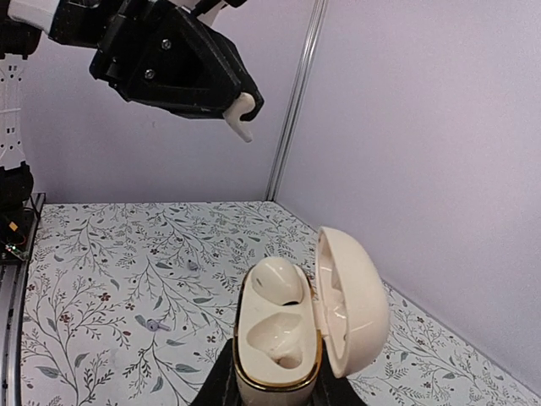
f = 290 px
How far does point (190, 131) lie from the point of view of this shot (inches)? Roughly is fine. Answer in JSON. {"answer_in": 31}
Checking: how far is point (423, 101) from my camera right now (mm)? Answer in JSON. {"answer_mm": 574}
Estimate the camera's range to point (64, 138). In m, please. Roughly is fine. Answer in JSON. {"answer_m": 0.58}
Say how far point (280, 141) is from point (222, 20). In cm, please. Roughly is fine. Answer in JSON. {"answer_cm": 44}
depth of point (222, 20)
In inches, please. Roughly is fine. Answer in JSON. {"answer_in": 27}
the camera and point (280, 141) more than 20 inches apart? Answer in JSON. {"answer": true}
